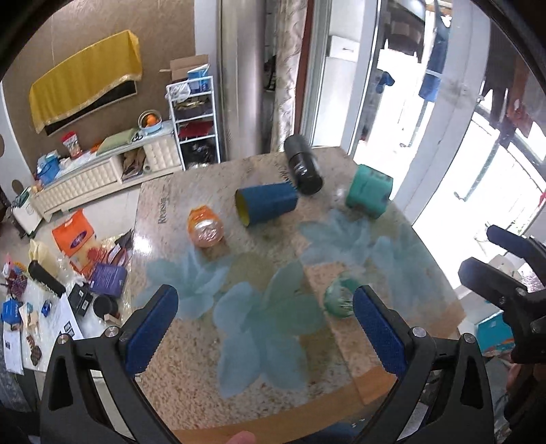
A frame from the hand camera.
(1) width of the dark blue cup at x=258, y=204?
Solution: It's about 6.8 cm across.
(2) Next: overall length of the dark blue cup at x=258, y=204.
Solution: Roughly 12.8 cm at its longest.
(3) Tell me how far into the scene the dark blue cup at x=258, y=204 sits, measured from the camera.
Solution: It's about 38.2 cm away.
